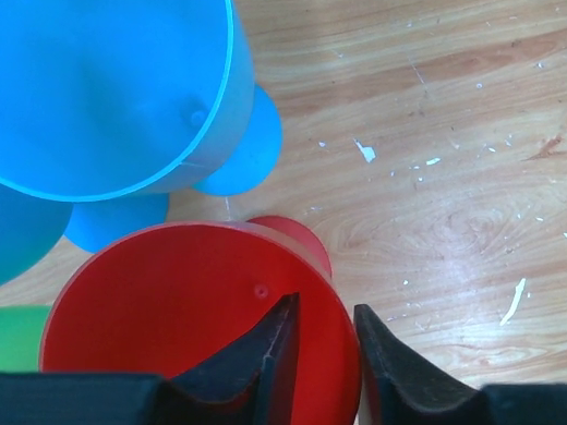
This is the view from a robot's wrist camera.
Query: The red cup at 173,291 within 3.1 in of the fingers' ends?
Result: yes
